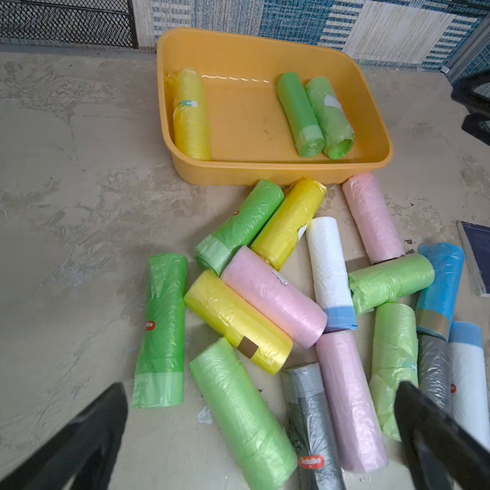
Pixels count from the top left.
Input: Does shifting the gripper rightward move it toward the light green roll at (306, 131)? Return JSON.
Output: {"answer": true}
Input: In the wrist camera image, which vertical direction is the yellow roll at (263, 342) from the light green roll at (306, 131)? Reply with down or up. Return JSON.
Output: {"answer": "down"}
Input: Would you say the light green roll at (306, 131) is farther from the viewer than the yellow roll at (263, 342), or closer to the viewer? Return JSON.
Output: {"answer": "farther"}
